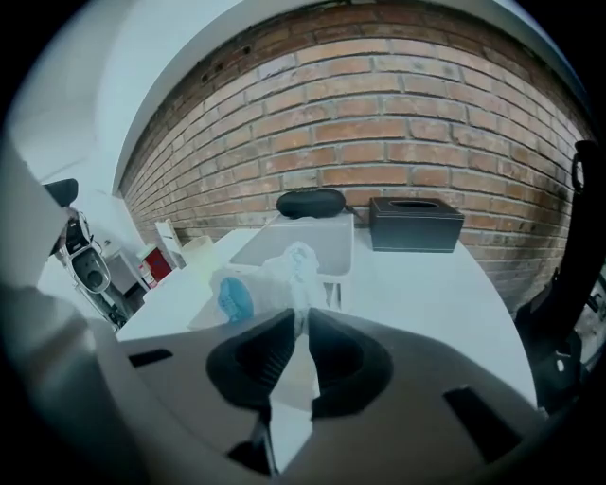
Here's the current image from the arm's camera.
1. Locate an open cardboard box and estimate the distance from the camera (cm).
Not in this picture.
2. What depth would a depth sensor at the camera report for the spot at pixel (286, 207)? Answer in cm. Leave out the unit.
31.6
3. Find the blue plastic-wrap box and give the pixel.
Can't see any blue plastic-wrap box.
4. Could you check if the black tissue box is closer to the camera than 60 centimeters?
Yes.
